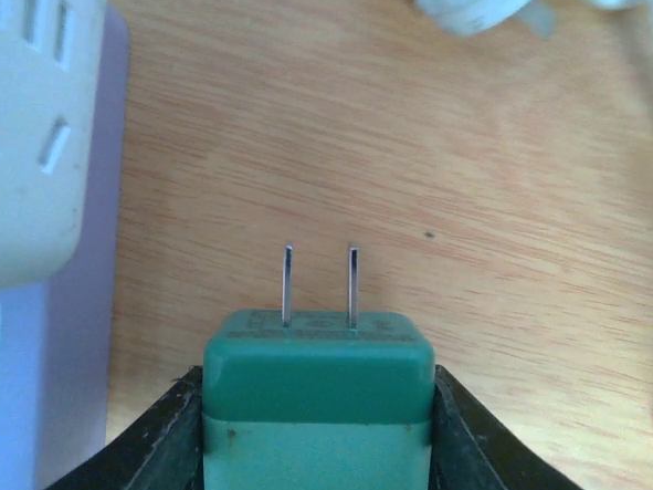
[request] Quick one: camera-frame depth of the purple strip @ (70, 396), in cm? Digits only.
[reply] 8.6
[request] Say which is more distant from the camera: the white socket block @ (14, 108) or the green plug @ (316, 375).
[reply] green plug
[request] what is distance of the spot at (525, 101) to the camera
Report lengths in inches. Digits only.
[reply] 4.3
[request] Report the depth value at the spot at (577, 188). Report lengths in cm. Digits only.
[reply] 11.3
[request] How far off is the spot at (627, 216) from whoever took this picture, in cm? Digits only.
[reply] 11.5
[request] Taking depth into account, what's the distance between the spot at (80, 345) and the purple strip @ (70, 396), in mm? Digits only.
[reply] 10
